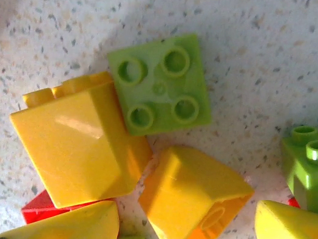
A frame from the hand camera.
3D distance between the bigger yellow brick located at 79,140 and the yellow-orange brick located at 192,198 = 44 millimeters.
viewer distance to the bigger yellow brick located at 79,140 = 79 millimeters.
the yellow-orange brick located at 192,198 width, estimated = 42 millimeters.
